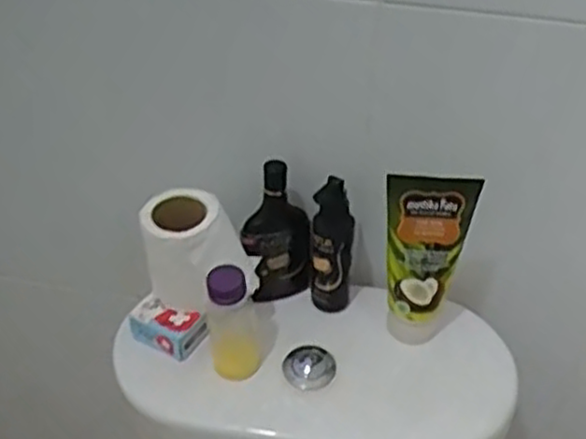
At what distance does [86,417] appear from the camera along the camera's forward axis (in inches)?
52.94

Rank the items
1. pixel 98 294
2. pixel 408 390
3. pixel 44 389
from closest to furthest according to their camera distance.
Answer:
pixel 408 390 < pixel 98 294 < pixel 44 389

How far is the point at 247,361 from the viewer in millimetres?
683

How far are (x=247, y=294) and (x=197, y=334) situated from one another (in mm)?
99

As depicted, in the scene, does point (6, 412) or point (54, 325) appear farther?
point (6, 412)

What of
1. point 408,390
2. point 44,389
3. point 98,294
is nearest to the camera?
point 408,390

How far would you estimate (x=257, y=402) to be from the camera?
67.9cm

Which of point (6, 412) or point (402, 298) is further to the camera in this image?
point (6, 412)

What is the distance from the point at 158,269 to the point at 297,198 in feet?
0.486

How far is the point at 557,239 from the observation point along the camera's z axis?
83.1 cm

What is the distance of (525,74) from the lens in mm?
746

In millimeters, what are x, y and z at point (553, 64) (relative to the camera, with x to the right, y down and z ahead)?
(263, -156, 745)

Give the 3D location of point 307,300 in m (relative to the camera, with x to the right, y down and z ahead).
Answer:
(0.015, 0.081, 0.749)

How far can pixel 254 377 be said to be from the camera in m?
0.683

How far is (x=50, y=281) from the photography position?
3.524 ft

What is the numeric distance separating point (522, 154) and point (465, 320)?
0.194 m

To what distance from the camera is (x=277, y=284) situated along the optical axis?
74.1 centimetres

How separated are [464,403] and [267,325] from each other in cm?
20.4

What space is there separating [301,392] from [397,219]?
18.9 centimetres

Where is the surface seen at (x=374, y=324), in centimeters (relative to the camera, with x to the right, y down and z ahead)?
(7.9, 10.2, 72.2)

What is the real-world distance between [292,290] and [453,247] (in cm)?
18.8

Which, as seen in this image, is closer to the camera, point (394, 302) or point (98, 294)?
point (394, 302)

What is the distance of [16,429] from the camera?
1343 mm
